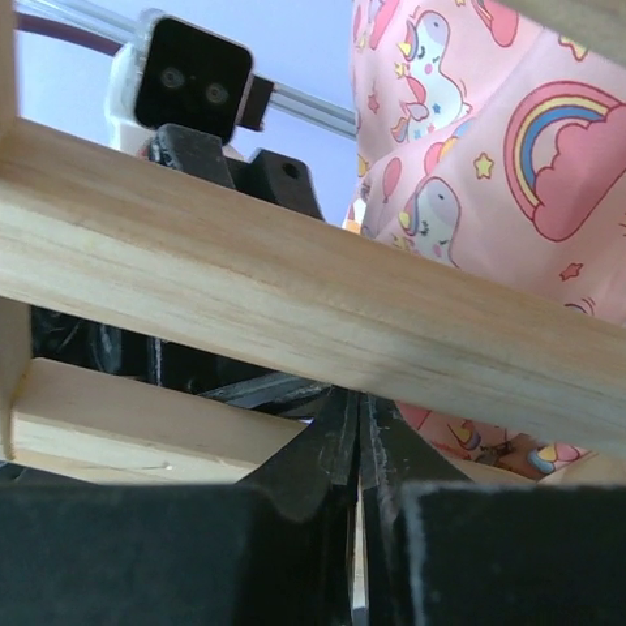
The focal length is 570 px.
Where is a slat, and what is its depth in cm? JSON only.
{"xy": [129, 247], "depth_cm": 9.3}
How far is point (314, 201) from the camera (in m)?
0.21
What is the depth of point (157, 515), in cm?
3.3
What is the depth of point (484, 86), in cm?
21.9
